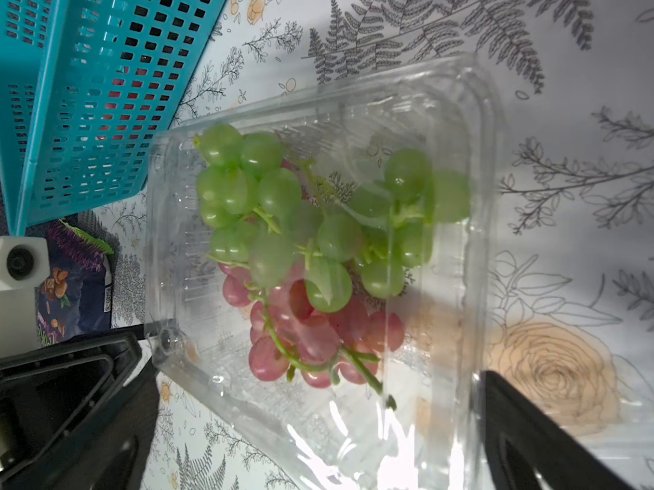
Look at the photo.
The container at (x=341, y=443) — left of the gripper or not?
Nope.
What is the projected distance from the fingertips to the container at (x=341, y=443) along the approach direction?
4.9 centimeters.
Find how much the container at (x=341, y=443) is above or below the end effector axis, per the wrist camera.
Down by 11.2 centimeters.
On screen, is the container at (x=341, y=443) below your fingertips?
Yep.
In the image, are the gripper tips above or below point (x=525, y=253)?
Below.
